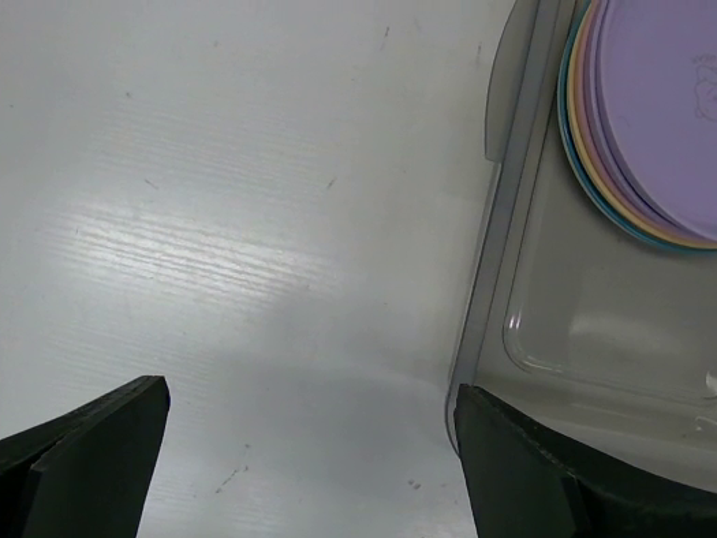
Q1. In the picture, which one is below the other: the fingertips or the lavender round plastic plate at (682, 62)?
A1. The fingertips appear below the lavender round plastic plate at (682, 62) in the picture.

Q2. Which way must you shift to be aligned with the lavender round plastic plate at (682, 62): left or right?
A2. I'd say right.

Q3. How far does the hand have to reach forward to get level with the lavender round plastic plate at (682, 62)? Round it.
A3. Around 10 in to go.

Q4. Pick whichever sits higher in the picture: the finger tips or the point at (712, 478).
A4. In the picture, the finger tips appear higher than the point at (712, 478).

